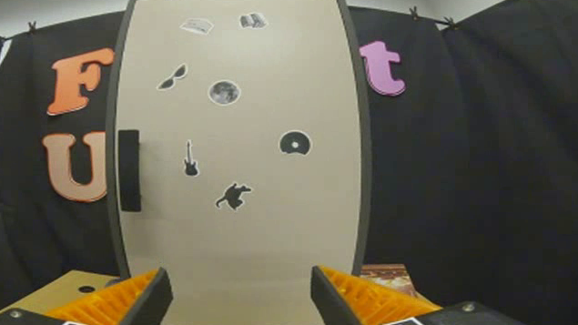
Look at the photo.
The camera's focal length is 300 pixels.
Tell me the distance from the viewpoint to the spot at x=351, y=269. 323 mm.
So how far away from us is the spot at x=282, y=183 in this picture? 312 mm.
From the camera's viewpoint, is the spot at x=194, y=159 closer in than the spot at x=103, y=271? Yes.
